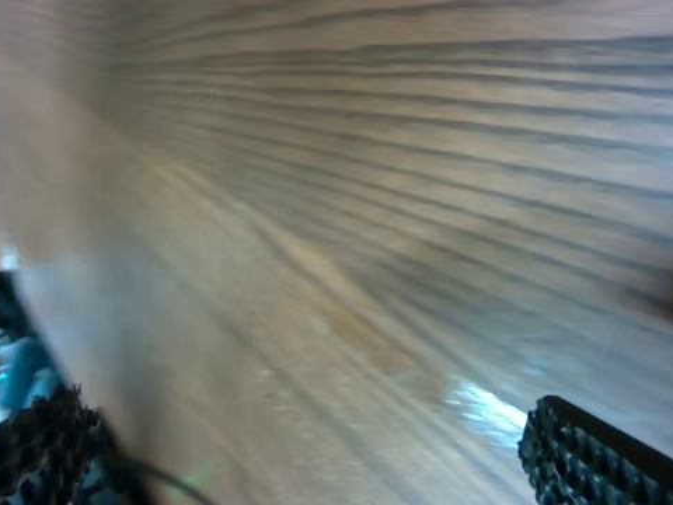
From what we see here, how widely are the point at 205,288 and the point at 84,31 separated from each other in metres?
0.197

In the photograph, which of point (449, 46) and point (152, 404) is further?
point (152, 404)

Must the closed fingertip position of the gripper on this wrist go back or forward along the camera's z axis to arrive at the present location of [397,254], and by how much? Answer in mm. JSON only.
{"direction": "forward", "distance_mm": 58}

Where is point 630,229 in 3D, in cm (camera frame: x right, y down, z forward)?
(6.6, -0.5, 10.4)

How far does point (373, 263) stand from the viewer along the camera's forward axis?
0.161 metres

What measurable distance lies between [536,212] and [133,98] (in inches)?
9.45

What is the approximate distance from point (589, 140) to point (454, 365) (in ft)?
0.250

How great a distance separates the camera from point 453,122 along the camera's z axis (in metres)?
0.128

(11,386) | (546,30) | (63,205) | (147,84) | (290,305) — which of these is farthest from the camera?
(11,386)

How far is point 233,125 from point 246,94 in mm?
17

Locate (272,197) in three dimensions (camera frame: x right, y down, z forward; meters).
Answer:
(-0.027, -0.024, 0.193)

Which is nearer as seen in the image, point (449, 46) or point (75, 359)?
point (449, 46)

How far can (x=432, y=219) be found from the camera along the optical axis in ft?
0.458

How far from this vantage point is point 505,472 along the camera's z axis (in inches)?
5.60

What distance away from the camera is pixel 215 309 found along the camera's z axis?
0.832ft

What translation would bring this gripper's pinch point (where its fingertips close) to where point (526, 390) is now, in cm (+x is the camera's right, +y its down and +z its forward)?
(5.8, 0.5, 3.6)

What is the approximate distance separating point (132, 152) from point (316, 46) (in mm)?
178

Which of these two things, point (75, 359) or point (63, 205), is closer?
point (63, 205)

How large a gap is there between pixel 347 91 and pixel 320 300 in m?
0.081

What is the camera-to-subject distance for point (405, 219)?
0.147m

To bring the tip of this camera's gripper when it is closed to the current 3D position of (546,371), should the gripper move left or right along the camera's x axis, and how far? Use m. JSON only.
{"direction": "right", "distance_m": 0.061}

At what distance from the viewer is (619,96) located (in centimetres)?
10.0

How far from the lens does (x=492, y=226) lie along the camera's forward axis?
127mm

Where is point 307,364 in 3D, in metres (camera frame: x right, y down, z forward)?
(-0.013, 0.050, 0.202)

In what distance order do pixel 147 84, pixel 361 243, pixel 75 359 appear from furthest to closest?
pixel 75 359, pixel 147 84, pixel 361 243

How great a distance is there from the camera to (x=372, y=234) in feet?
0.520

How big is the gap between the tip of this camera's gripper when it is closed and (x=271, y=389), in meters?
0.143
